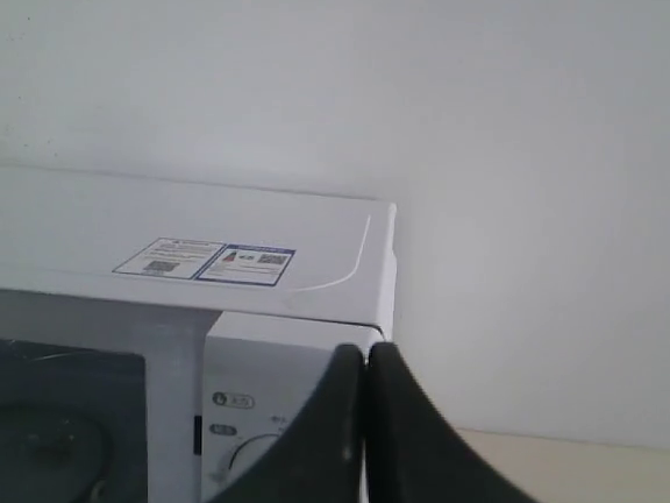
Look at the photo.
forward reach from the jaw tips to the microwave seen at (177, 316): 5.9 inches
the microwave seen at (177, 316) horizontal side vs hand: left
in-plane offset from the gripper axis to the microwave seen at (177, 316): left: 3.6 inches, then down: 2.6 inches
